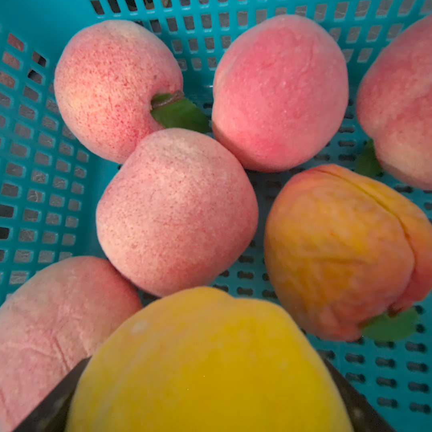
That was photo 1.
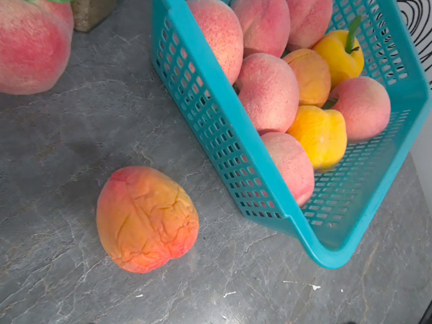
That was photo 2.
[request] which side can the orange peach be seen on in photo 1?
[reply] right
